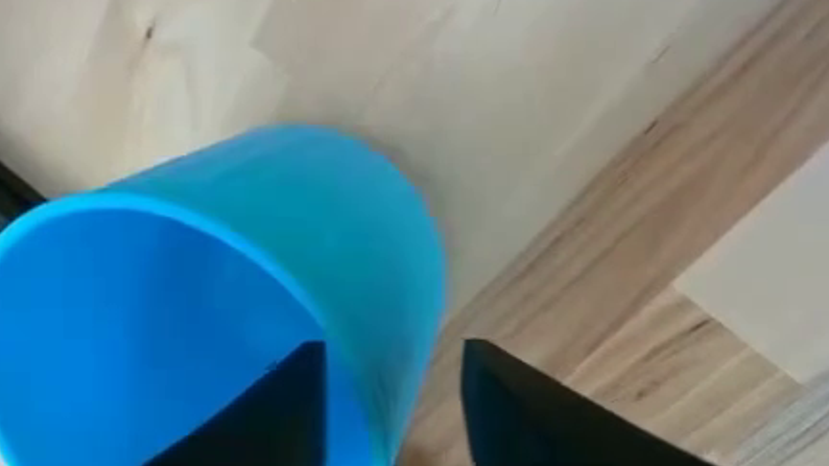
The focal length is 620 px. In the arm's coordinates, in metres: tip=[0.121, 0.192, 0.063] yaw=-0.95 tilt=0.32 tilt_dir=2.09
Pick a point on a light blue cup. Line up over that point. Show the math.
Light blue cup: at (254, 248)
Where the gripper would land: (399, 369)
Error right in the picture: about -0.017 m
Error up in the picture: about 0.026 m
Picture right, in the arm's axes = (cos(yaw), sin(yaw)) = (cos(-0.95), sin(-0.95)) = (0.582, -0.813)
Picture up, in the arm's axes = (-sin(yaw), cos(yaw)) = (0.813, 0.582)
Move = error right * picture right + error up * picture up = -0.017 * (0.582, -0.813) + 0.026 * (0.813, 0.582) = (0.011, 0.029) m
Target = tip + move = (0.121, 0.192) + (0.011, 0.029) = (0.132, 0.221) m
Distance to move = sqrt(0.011^2 + 0.029^2) = 0.031 m
Lined up already (within 0.02 m)? 0.031 >= 0.02, so no
